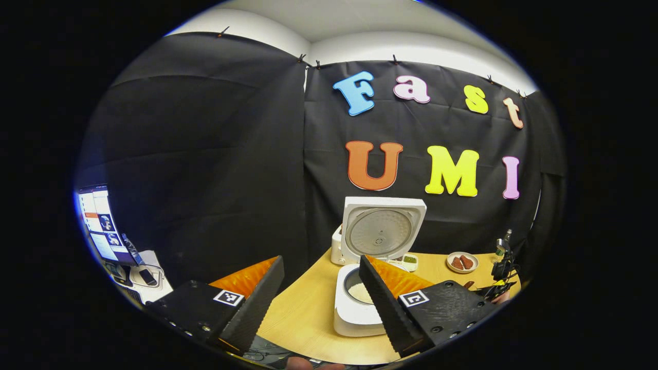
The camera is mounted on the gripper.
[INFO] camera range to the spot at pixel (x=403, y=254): 44.4 centimetres
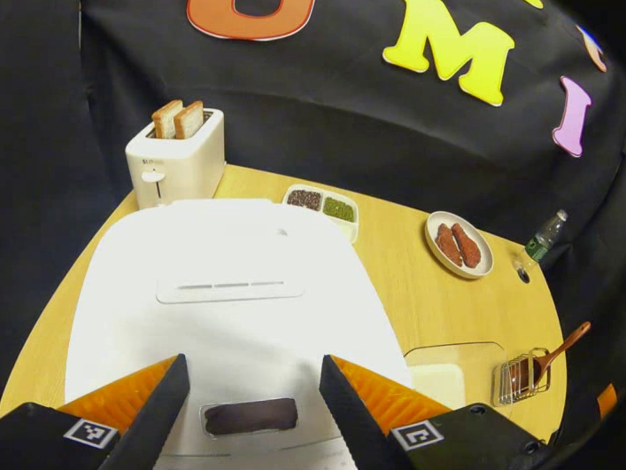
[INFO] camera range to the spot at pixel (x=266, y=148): 62.9 centimetres
